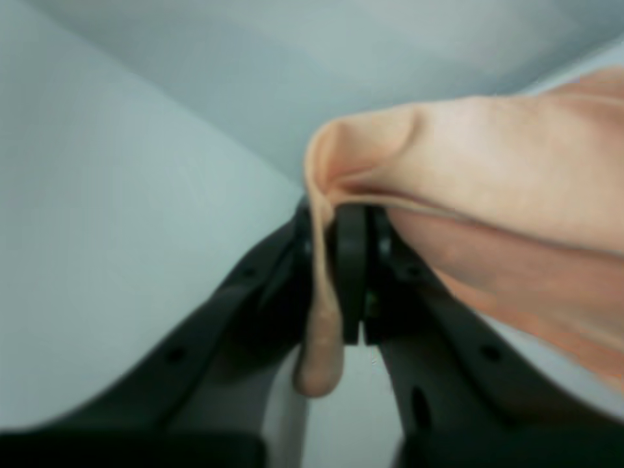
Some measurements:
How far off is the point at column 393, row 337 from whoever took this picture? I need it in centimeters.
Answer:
Estimated at 8.8cm.
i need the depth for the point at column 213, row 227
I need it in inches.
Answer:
23.5in, roughly.
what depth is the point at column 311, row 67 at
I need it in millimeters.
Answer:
That's 548mm.
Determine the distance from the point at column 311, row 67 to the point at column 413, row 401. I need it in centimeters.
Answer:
About 55.4cm apart.
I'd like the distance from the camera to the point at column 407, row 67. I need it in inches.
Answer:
It's roughly 20.6in from the lens.
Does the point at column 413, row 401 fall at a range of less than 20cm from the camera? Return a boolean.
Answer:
True
